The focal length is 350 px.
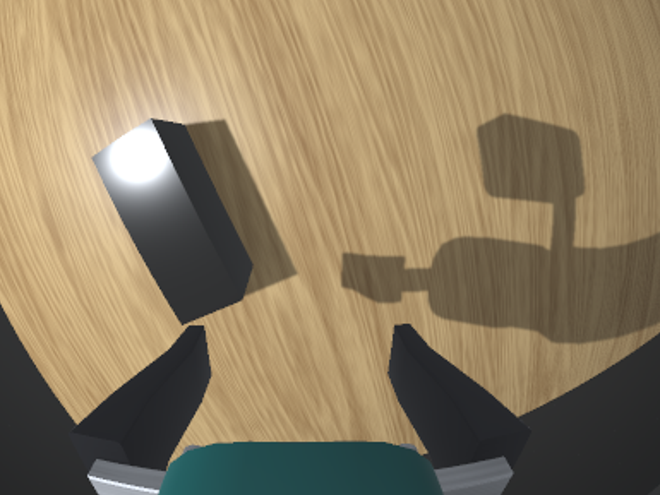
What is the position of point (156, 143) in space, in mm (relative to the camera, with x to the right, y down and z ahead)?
(-81, -51, 146)

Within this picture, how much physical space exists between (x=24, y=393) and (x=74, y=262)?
1.405 m

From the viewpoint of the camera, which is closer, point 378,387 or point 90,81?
point 90,81

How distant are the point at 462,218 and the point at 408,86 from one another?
97 millimetres

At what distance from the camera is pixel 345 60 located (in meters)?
0.195

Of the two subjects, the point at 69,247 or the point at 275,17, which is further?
the point at 69,247

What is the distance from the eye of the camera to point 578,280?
0.261 metres

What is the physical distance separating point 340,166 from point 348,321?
10.9cm

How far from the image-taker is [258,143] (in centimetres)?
20.5

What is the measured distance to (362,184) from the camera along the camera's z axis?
219 millimetres

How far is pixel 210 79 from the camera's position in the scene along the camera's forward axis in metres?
0.189

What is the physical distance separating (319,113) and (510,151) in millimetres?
138

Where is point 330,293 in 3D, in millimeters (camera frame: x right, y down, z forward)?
(0, 32, 238)

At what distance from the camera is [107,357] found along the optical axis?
23.5 cm

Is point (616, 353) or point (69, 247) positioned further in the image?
point (616, 353)

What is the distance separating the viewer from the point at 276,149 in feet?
0.680

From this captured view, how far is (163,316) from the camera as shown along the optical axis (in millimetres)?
230
